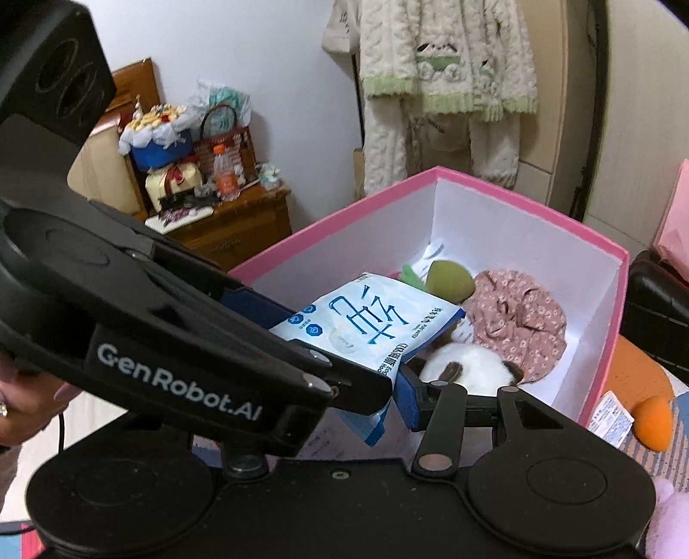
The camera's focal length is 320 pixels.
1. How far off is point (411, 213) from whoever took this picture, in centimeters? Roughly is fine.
29 cm
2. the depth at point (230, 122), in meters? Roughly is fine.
0.94 m
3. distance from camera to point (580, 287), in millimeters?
227 mm
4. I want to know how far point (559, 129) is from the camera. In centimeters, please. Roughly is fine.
73 cm
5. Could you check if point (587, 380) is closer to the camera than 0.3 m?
yes
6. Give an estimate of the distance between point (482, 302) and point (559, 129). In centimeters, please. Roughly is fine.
93 cm
